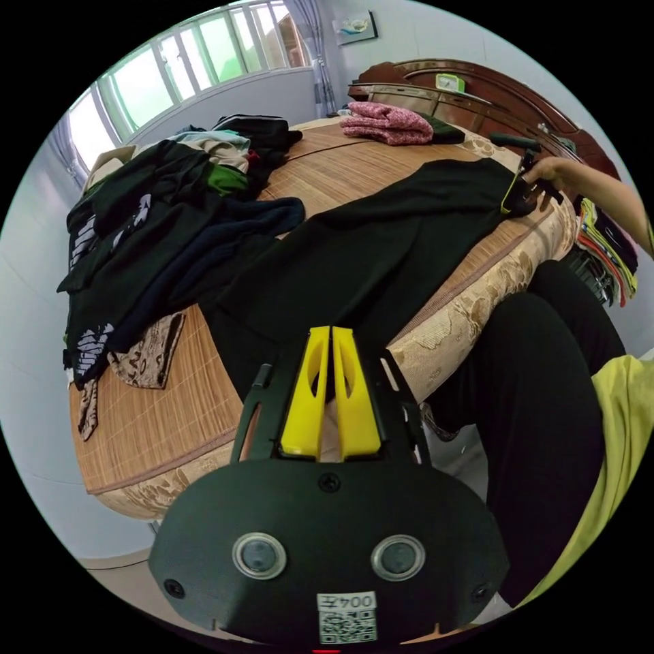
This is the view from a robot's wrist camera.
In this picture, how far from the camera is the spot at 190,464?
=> 28.4 cm
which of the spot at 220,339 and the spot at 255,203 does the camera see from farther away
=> The spot at 255,203
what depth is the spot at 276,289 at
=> 39.8 cm
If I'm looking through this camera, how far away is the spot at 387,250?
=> 41.0 cm
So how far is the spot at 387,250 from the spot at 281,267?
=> 24.7 cm
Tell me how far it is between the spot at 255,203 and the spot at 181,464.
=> 75.0 cm
